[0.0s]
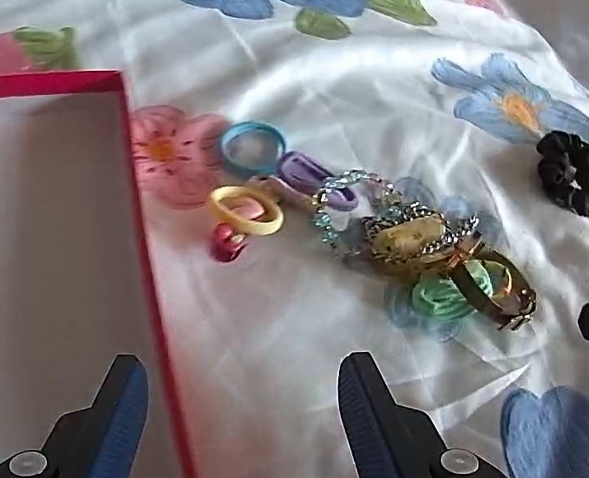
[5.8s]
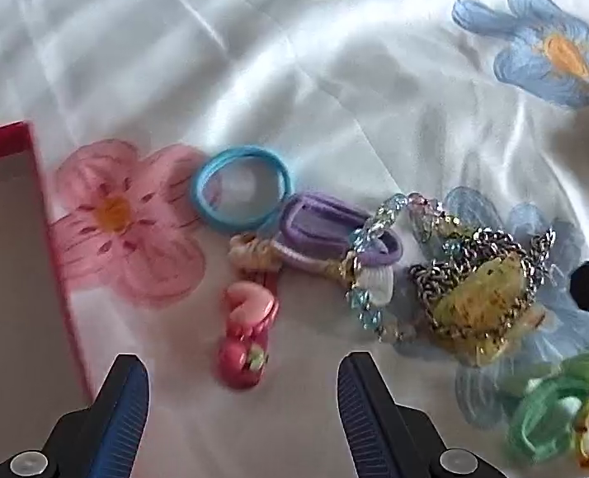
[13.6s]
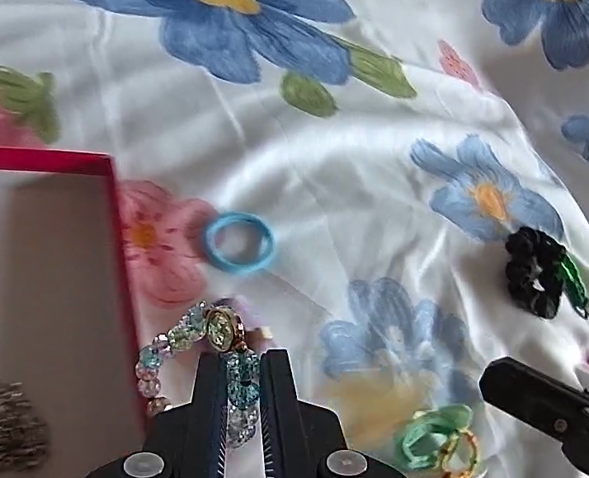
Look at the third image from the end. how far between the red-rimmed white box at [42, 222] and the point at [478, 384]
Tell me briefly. Just about 0.240 m.
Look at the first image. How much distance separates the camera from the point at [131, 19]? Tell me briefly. 0.373 m from the camera.
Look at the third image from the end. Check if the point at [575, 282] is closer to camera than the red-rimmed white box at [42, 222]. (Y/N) N
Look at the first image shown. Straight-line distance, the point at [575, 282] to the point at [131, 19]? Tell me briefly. Estimated: 0.384 m.
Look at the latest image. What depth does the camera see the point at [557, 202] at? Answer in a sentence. It's roughly 0.530 m from the lens.
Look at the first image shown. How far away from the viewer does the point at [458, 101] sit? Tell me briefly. Around 0.416 m.
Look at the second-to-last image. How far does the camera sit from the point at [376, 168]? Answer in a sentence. The depth is 0.229 m.
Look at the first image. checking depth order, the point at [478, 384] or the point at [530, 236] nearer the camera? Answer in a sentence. The nearer one is the point at [478, 384].
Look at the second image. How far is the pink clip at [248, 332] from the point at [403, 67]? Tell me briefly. Around 0.176 m.
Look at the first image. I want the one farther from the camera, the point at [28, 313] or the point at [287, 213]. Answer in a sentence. That would be the point at [287, 213].
